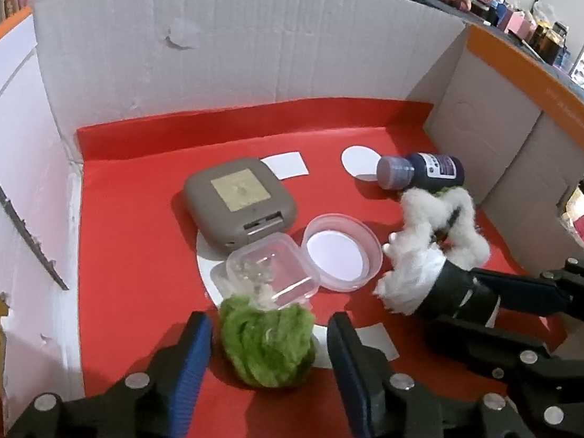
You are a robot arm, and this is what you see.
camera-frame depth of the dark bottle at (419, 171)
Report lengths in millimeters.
177 millimeters
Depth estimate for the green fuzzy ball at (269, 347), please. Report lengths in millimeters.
107 millimeters
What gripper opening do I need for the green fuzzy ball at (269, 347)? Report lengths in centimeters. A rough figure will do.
3 centimeters
